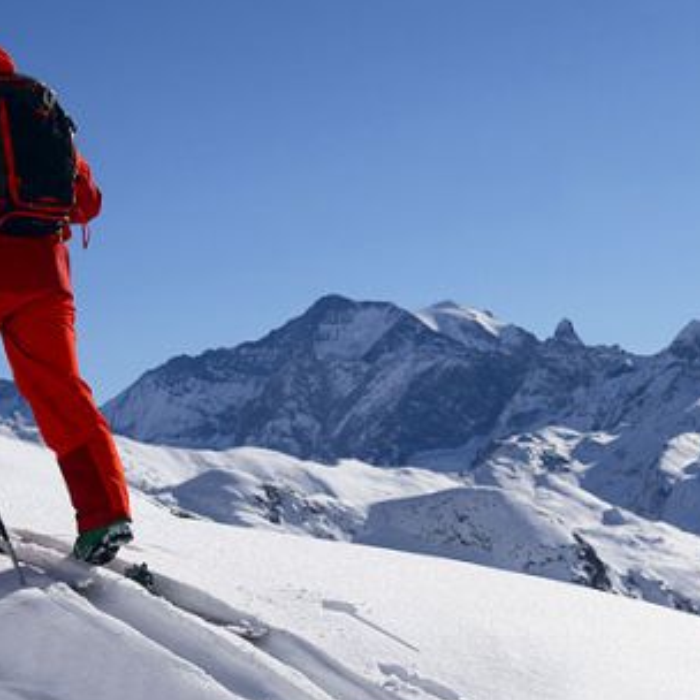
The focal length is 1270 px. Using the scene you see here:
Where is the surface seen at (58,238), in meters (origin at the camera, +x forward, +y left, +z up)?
(6.52, 1.47, 0.57)

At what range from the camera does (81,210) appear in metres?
6.86

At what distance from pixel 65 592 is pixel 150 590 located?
777 mm

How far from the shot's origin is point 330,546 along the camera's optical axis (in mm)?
9684

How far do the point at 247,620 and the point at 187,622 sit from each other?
27.2 inches

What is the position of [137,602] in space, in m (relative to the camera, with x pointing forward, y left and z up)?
(5.57, 0.91, -1.09)

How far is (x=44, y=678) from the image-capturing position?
473 centimetres

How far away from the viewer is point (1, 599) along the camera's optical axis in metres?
5.23

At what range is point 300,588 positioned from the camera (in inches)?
298

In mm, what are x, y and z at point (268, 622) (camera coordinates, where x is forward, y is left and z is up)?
(6056, 382, -1285)

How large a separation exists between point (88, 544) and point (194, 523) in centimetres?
411

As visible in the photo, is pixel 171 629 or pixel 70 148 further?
pixel 70 148

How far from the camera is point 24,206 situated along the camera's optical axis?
6.26m

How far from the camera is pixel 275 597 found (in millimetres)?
7010

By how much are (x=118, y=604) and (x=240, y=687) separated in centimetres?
82

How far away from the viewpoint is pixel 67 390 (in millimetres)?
6368

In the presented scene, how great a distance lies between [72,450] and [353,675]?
1.77m

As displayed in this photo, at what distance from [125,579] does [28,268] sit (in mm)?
1610

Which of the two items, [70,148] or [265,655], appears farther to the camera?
[70,148]

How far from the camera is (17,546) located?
20.3ft
